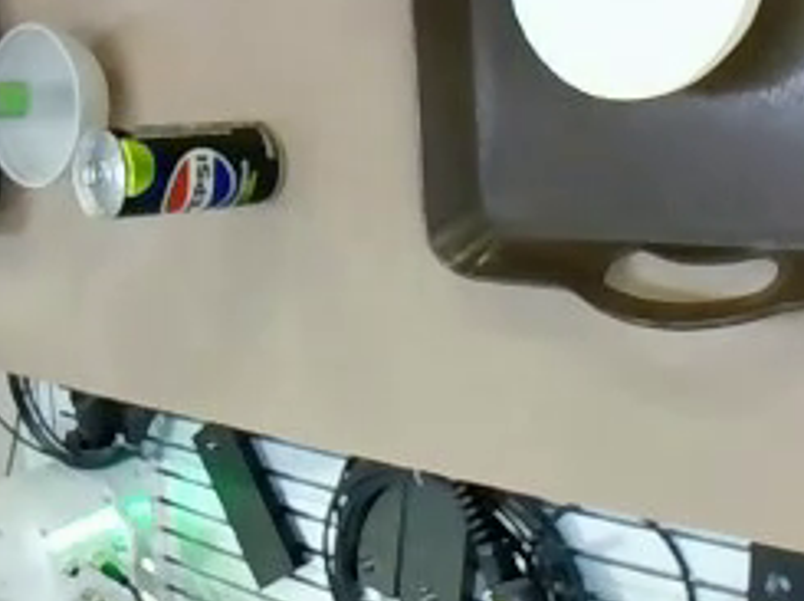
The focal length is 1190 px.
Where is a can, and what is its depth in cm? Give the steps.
Location: (126, 169)
Edges: (175, 130), (179, 212)
Size in the image = sqrt((179 - 175)**2 + (212 - 130)**2) = 82 px
Physical size ~ 4.5 cm
Depth = focal length * physical size / size in the image = 1190 * 4.5 / 82 = 65.3 cm
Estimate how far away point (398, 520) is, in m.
0.87
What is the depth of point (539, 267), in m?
0.56
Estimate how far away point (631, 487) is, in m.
0.56
